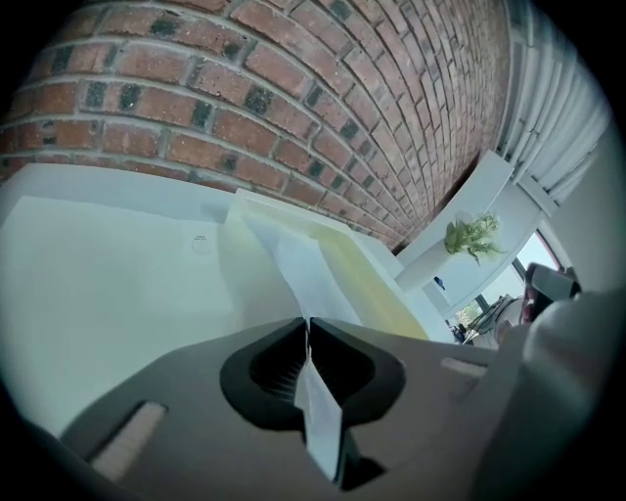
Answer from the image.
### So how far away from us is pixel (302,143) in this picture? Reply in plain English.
I'd say 25cm.

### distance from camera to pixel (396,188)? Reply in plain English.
That's 53cm.

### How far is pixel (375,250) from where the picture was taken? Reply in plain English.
Estimated at 57cm.

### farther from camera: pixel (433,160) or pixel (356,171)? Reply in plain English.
Pixel (433,160).

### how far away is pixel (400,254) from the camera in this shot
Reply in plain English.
Somewhere near 115cm.

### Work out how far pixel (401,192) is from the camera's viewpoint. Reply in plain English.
It's about 56cm away.

